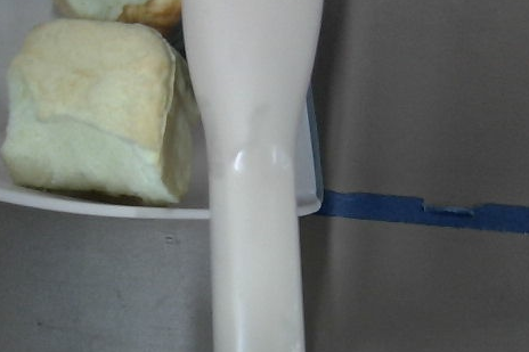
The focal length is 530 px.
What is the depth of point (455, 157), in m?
0.20
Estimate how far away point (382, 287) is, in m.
0.20
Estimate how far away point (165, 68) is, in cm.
16.2
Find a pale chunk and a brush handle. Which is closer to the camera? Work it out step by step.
Pale chunk: pixel (97, 123), depth ≈ 16.4 cm
Brush handle: pixel (258, 317), depth ≈ 13.7 cm
Compare the depths: 13.7 < 16.4
Closer: brush handle
